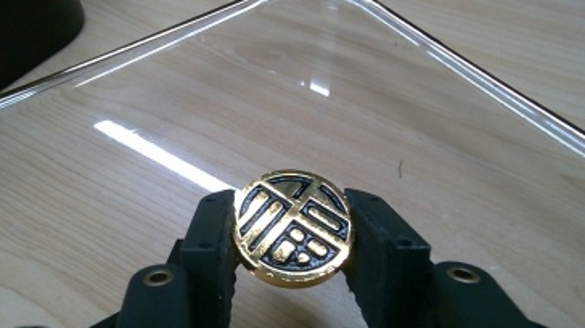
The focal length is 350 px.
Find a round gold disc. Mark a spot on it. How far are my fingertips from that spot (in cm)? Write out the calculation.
Where the fingertips would meet: at (285, 211), depth ~ 11.2 cm
Round gold disc: at (293, 230), depth ~ 8.1 cm
Ahead = object depth - fingertip depth = 8.1 - 11.2 = -3.1 cm
Right of the fingertips ~ -0.1 cm
Down from the fingertips ~ 0.3 cm
Straight-line distance = sqrt(ahead**2 + right**2 + down**2) = sqrt((-3.1)**2 + (-0.1)**2 + 0.3**2) = 3.1 cm
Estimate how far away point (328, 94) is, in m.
0.189
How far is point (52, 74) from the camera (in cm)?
19.7
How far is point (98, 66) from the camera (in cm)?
20.1
